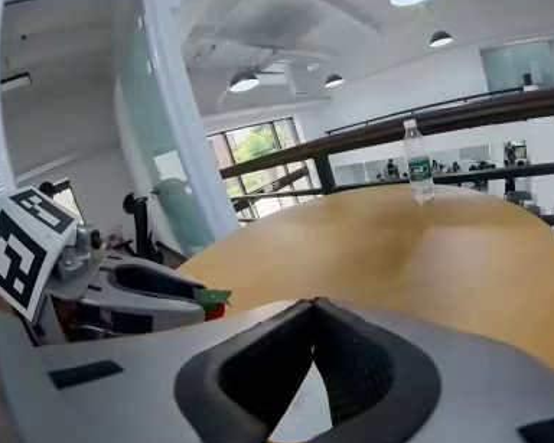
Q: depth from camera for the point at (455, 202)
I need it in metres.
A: 0.438 m from the camera.
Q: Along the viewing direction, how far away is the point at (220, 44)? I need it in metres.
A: Roughly 3.291 m from the viewpoint.
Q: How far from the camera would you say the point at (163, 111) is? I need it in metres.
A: It's roughly 1.188 m from the lens.
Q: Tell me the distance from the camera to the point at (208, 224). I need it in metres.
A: That's 1.371 m.
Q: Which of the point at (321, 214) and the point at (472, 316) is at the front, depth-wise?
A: The closer one is the point at (472, 316).
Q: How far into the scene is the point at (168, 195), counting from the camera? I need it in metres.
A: I'd say 1.737 m.
